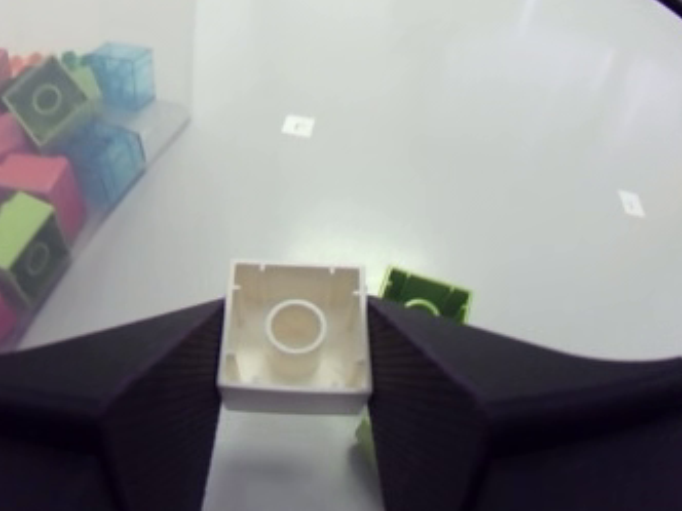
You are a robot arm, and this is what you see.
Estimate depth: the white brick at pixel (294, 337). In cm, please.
About 10.6 cm
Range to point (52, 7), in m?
About 0.099 m
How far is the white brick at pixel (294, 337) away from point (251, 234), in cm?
About 9.3 cm
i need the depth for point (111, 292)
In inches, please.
About 6.5 in
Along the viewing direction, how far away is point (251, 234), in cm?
About 19.0 cm
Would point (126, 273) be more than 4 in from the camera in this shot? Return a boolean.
True
